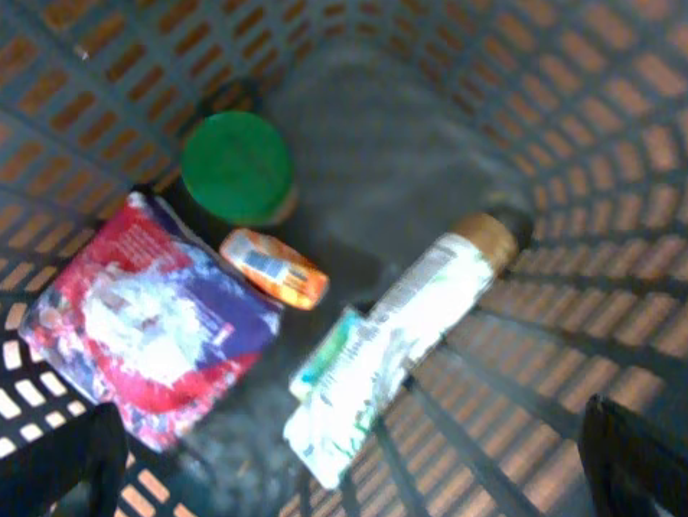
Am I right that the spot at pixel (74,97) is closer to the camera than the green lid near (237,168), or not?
yes
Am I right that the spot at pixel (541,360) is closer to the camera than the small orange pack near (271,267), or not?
yes
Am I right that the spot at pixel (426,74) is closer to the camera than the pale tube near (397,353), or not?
no
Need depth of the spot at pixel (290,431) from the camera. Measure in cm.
32.3 centimetres
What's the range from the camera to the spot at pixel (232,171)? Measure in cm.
29.6 centimetres
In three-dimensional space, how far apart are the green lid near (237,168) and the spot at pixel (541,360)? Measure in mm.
206 millimetres
